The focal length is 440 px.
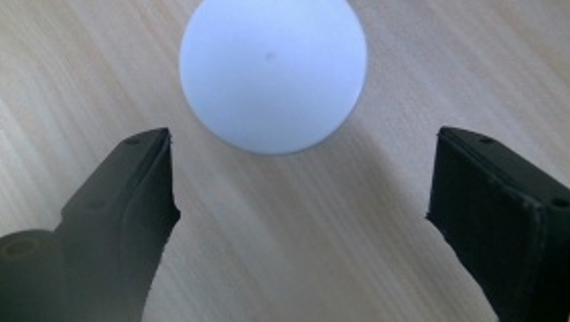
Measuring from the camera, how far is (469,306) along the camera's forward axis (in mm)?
148

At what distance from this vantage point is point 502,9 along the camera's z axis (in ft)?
0.469

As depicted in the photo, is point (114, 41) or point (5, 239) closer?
point (5, 239)

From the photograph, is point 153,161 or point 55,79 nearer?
point 153,161

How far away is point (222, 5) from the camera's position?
92 mm

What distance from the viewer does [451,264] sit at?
0.148 meters

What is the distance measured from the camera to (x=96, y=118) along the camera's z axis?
0.496 feet

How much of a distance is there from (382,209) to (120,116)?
95 mm

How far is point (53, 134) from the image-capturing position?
15.2 centimetres

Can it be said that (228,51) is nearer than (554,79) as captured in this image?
Yes

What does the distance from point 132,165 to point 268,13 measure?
4.2 centimetres

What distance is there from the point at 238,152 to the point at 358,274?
2.23 inches

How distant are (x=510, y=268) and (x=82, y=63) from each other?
14.2 centimetres

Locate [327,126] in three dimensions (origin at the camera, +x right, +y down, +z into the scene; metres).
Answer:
(0.009, -0.007, 0.092)

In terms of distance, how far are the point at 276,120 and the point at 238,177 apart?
61 mm

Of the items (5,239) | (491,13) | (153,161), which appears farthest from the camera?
(491,13)

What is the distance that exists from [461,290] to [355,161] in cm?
5.4

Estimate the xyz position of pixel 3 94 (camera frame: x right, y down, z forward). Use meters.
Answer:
(-0.102, -0.024, 0.152)

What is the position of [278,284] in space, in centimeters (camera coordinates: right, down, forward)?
(-0.2, 4.1, 15.1)

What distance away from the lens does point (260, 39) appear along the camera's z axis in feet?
0.302

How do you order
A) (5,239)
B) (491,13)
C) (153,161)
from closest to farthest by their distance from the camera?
1. (5,239)
2. (153,161)
3. (491,13)

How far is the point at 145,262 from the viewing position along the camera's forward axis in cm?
8.2

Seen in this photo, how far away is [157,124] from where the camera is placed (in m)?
0.151
